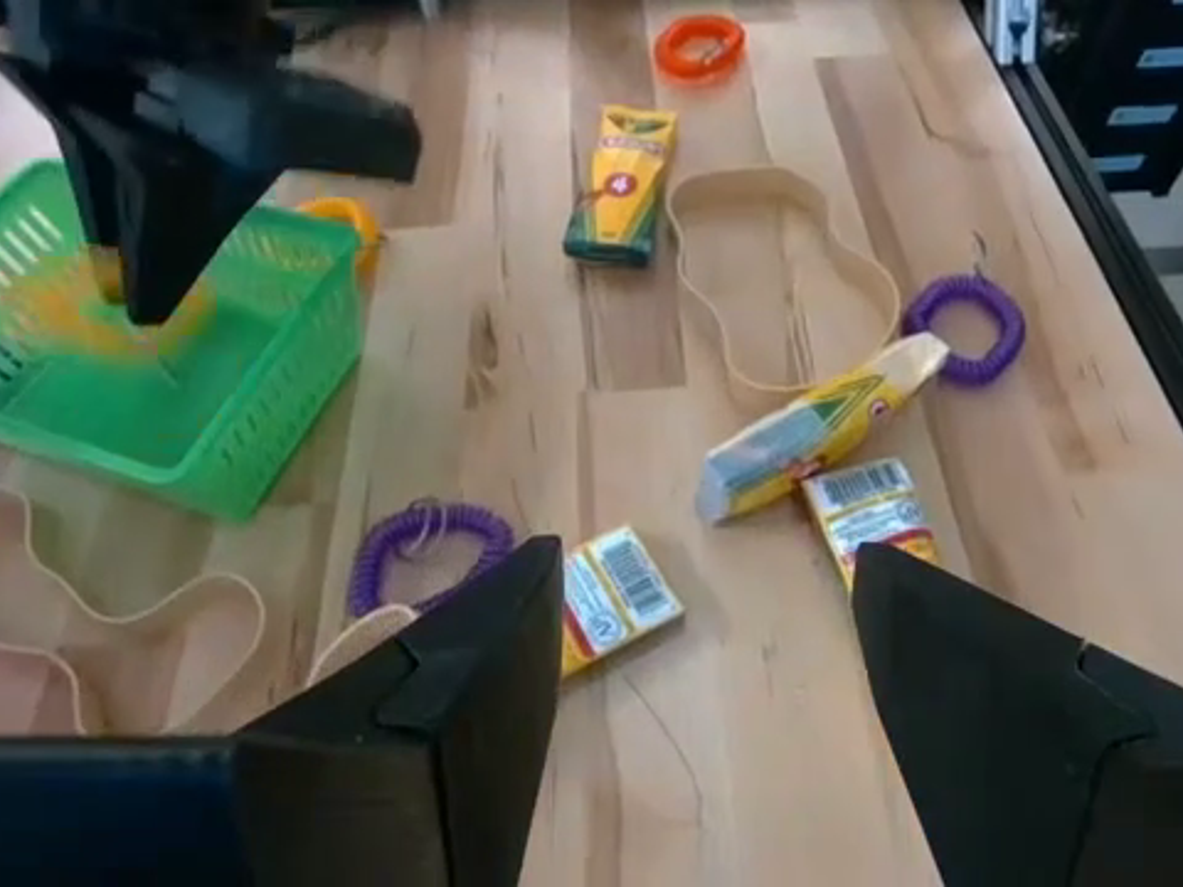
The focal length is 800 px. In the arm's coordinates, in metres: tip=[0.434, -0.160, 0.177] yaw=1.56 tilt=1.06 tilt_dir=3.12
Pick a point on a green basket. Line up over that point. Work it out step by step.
Green basket: pixel (70, 392)
Where the gripper would land: (665, 866)
Offset right in the image ≈ -0.239 m
Offset up in the image ≈ 0.171 m
Image right, in the arm's axes = (cos(yaw), sin(yaw)) = (cos(1.56), sin(1.56)) = (0.011, 1.000)
Image up, in the arm's axes = (-sin(yaw), cos(yaw)) = (-1.000, 0.011)
Move = offset right × image right + offset up × image up = -0.239 × (0.011, 1.000) + 0.171 × (-1.000, 0.011) = (-0.174, -0.237) m
New position = tip + move = (0.434, -0.160) + (-0.174, -0.237) = (0.260, -0.397) m
Length of the move = √((-0.174)² + (-0.237)²) = 0.294 m
Already lined up (within 0.02 m)? 0.294 ≥ 0.02, so no
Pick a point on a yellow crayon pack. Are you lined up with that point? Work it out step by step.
Yellow crayon pack: pixel (612, 232)
Where the gripper would land: (665, 866)
Offset right in the image ≈ -0.019 m
Offset up in the image ≈ 0.236 m
Image right, in the arm's axes = (cos(yaw), sin(yaw)) = (cos(1.56), sin(1.56)) = (0.011, 1.000)
Image up, in the arm's axes = (-sin(yaw), cos(yaw)) = (-1.000, 0.011)
Move = offset right × image right + offset up × image up = -0.019 × (0.011, 1.000) + 0.236 × (-1.000, 0.011) = (-0.236, -0.016) m
New position = tip + move = (0.434, -0.160) + (-0.236, -0.016) = (0.198, -0.176) m
Length of the move = √((-0.236)² + (-0.016)²) = 0.237 m
Lined up (within 0.02 m)? 0.237 ≥ 0.02, so no
